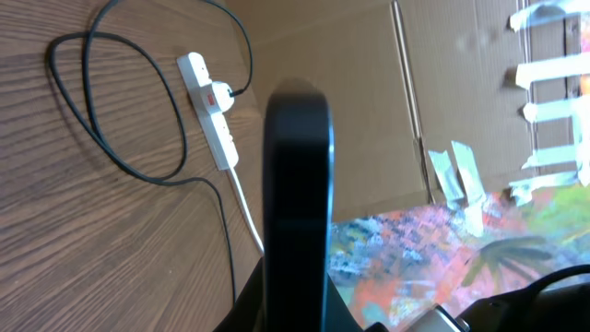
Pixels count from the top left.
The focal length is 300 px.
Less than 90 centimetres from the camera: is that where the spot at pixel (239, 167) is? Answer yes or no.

yes

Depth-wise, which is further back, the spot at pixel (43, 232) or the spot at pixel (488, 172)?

the spot at pixel (488, 172)

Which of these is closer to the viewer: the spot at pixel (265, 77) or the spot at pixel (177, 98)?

the spot at pixel (177, 98)

